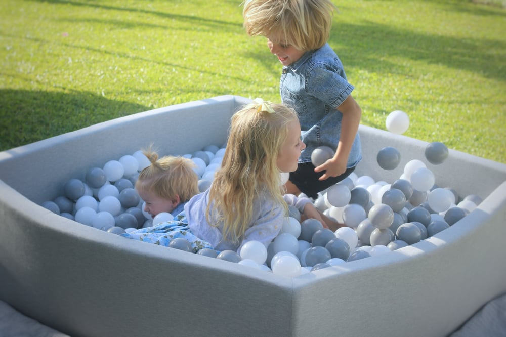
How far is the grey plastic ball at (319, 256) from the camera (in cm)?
213.9
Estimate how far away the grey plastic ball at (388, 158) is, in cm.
257.0
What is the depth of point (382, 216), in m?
2.312
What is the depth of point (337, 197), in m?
2.533
